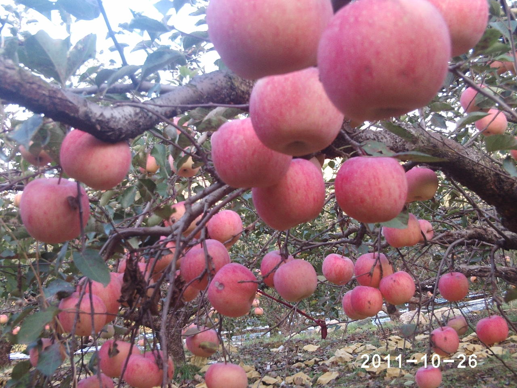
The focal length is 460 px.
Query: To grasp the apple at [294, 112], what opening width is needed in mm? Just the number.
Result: 84
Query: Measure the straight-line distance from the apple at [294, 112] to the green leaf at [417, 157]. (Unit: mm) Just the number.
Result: 166
